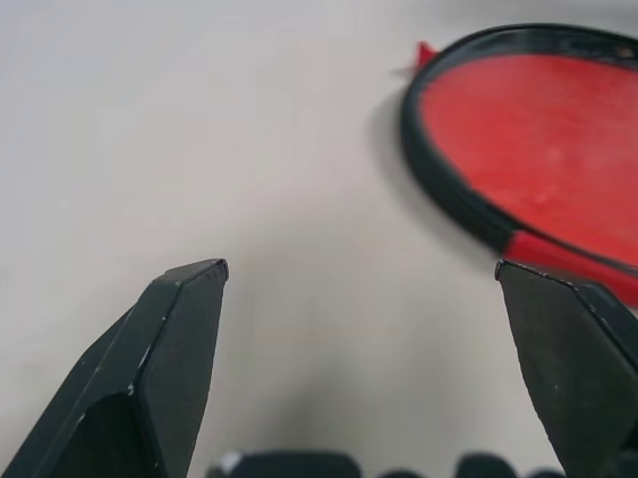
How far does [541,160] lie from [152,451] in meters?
0.199

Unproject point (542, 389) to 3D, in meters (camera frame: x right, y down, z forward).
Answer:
(0.041, 0.028, 0.082)

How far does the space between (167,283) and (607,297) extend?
0.242ft

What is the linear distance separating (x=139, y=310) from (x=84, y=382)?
0.046ft

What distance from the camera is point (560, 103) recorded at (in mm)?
234

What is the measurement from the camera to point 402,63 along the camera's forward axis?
27.6cm

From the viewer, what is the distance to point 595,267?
0.485 ft

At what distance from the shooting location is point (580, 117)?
0.227 metres

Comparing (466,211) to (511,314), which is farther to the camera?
(466,211)

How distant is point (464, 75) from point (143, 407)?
9.48 inches

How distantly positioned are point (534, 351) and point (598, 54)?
24.4 centimetres

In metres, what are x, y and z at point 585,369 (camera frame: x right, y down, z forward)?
(0.042, 0.021, 0.069)

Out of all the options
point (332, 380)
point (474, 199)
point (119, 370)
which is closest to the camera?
point (119, 370)

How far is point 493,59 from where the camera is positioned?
0.257 meters

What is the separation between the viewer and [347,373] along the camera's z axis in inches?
5.05

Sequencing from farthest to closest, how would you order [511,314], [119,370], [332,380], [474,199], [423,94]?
[423,94] > [474,199] > [332,380] > [511,314] > [119,370]

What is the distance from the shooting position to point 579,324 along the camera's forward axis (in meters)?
0.071

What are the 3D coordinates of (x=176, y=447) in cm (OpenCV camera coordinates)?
(-2.2, 3.2, 6.9)

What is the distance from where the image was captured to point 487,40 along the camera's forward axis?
0.259 metres

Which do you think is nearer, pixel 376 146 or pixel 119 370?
pixel 119 370

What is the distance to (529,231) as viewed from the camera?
15.7 cm

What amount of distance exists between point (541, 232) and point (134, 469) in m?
0.143
